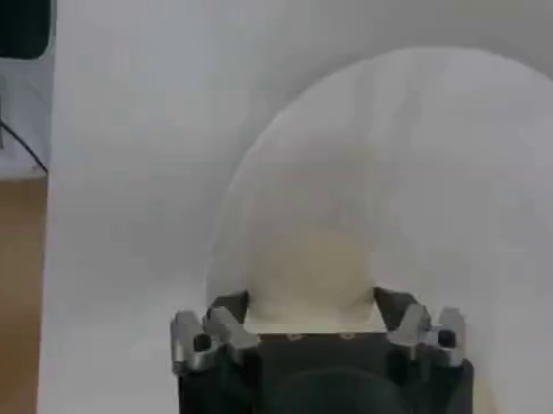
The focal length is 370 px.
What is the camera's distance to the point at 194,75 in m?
0.234

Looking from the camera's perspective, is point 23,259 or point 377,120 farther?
point 23,259

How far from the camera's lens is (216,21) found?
0.237 m

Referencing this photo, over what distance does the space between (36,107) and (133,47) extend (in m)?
0.574

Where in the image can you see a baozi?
(311, 281)

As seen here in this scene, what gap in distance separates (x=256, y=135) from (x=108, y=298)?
0.441ft

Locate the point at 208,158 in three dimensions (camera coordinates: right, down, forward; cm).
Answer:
(-4.2, -3.1, 23.3)

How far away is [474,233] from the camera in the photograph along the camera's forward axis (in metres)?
0.244

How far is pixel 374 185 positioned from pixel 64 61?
20.6 centimetres

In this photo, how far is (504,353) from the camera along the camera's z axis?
24.3 centimetres

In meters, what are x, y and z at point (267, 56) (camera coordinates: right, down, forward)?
(-0.006, -0.097, 0.238)

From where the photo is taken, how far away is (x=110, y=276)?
22.5cm

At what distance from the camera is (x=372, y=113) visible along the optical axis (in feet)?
0.766

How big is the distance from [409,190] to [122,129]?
0.187m

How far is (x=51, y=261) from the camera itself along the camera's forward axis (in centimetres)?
22.2

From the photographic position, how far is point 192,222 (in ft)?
0.756

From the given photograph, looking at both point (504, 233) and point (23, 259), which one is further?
point (23, 259)

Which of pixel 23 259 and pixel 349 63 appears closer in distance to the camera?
pixel 349 63
